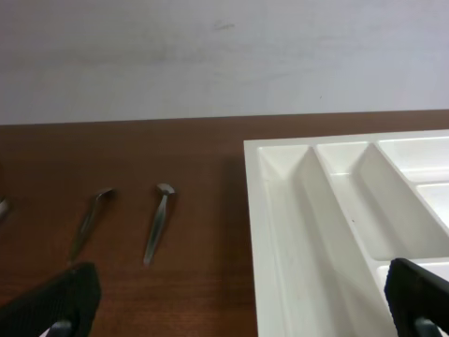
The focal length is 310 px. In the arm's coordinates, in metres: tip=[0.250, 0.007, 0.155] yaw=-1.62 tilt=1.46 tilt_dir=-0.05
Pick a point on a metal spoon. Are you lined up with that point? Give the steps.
Metal spoon: at (166, 190)
Where the gripper would land, going straight down: below the image
Gap right in the image ≈ -0.112 m
Gap up in the image ≈ 0.271 m
Image right, in the arm's axes = (cos(yaw), sin(yaw)) = (cos(-1.62), sin(-1.62)) = (-0.049, -0.999)
Image up, in the arm's axes = (-sin(yaw), cos(yaw)) = (0.999, -0.049)
Move = gap right × image right + gap up × image up = -0.112 × (-0.049, -0.999) + 0.271 × (0.999, -0.049) = (0.276, 0.099) m
New position = tip + move = (0.250, 0.007) + (0.276, 0.099) = (0.526, 0.106) m
Length of the move = √(0.276² + 0.099²) = 0.293 m
Lined up (within 0.02 m)? 0.293 ≥ 0.02, so no
